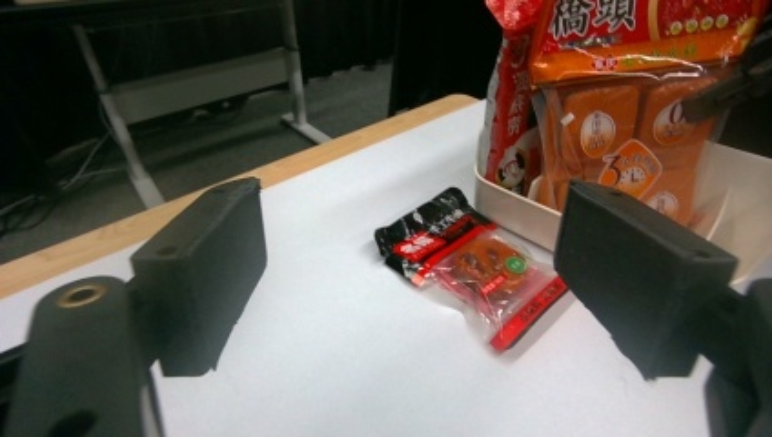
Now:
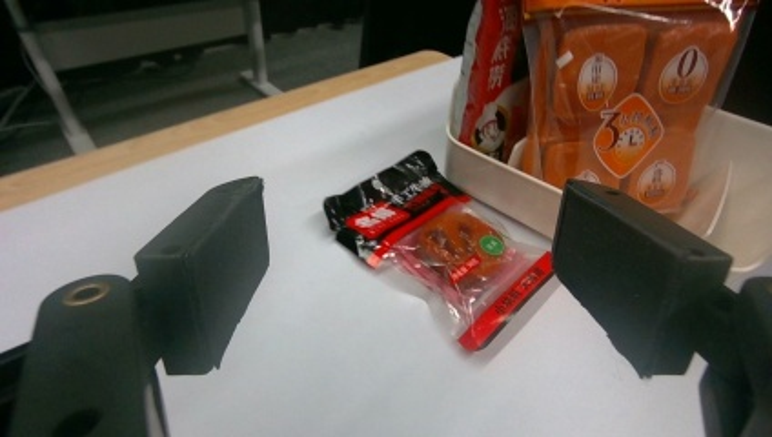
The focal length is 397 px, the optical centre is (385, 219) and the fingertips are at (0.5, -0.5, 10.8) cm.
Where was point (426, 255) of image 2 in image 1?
[461, 274]
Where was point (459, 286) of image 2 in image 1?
[488, 298]
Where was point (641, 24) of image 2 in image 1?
[632, 85]
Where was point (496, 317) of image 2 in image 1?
[520, 323]
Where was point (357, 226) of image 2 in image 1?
[403, 252]
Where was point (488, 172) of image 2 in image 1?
[511, 204]
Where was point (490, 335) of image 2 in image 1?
[516, 338]
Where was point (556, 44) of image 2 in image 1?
[560, 105]
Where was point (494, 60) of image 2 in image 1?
[511, 113]
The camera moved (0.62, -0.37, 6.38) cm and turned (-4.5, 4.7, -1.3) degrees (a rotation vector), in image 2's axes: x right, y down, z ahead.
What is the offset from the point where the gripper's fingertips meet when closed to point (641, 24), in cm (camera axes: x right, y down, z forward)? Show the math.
In image 1: (632, 85)
Lens distortion: small
Without the rotation = (632, 85) rotated by (4.5, -4.7, 1.3) degrees = (598, 62)
Shift in x = 598 − 641 = -43 px
Pixels from centre = 598 − 385 = 213 px
Depth = (focal length × move right − pixels from centre × move ahead) / shift = (397 × 0.62 − 213 × 6.38) / (-43) = (246.14 − 1358.94) / (-43) = -1112.8 / (-43) = 25.9 cm
Right of the camera ≈ 17.0 cm
Down from the camera ≈ -12.8 cm
Offset = (right, down, depth) − fingertips = (17.0, -12.8, 25.9) − (0.5, -0.5, 10.8) = (16.5, -12.3, 15.1) cm
If I closed now, would that point be between the fingertips? no
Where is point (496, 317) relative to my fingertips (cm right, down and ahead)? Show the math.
In image 1: (520, 323)
Lens distortion: small
Without the rotation = (520, 323) rotated by (4.5, -4.7, 1.3) degrees = (481, 291)
Shift in y = 291 − 317 = -26 px
Pixels from centre = 291 − 219 = 72 px
Depth = (focal length × move down − pixels from centre × move ahead) / shift = (397 × (-0.37) − 72 × 6.38) / (-26) = (-146.89 − 459.36) / (-26) = -606.25 / (-26) = 23.3 cm
Right of the camera = (x − centre x) × depth / focal length = (496 − 385) × 23.3 / 397 = 6.5 cm
Down from the camera = (y − centre y) × depth / focal length = (317 − 219) × 23.3 / 397 = 5.8 cm
Offset = (right, down, depth) − fingertips = (6.5, 5.8, 23.3) − (0.5, -0.5, 10.8) = (6.0, 6.3, 12.5) cm
If I closed now, would that point be between the fingertips? no
